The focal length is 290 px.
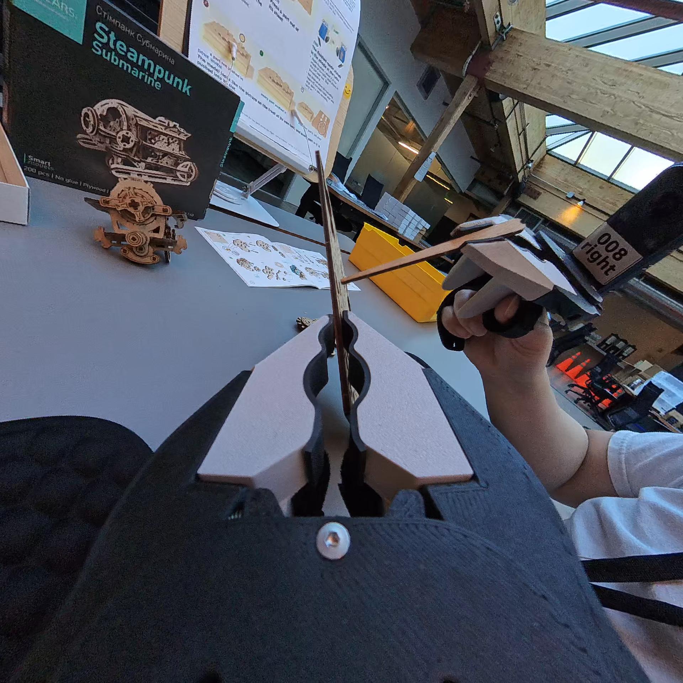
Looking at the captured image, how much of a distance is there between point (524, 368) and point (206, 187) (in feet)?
1.49

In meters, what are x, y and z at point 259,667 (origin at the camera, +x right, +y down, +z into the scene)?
(-0.011, 0.043, 0.038)

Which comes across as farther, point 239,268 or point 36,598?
point 239,268

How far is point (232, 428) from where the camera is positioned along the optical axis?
0.08 metres

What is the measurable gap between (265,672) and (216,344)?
0.24 metres

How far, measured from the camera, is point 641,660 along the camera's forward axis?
20.1cm

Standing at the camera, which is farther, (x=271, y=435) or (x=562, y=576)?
(x=271, y=435)

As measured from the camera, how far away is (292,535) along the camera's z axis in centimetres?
5.1

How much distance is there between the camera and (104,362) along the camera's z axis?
187 mm

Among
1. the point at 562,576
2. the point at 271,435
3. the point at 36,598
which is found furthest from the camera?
the point at 36,598

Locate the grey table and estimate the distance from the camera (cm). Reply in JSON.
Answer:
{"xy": [111, 332], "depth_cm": 20.7}

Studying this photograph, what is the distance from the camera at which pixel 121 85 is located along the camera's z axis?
285 millimetres

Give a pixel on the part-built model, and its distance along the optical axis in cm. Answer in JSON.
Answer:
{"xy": [136, 221], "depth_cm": 25.9}

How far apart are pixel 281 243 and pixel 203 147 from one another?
215 millimetres

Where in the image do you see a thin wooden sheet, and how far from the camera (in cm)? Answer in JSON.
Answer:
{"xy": [330, 236], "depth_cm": 16.0}

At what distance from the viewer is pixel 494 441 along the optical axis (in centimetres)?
7.2

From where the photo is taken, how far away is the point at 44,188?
0.29 metres

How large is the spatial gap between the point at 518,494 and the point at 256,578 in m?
0.05

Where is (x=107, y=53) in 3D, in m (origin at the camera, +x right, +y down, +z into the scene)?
(-0.216, -0.266, 0.265)

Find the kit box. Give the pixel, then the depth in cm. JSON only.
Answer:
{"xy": [122, 111], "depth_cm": 29.8}

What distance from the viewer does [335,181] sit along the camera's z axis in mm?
2610
